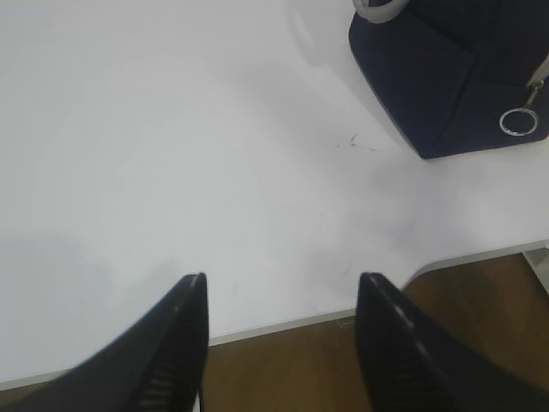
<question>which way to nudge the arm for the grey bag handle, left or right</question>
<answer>I'm going with right.</answer>
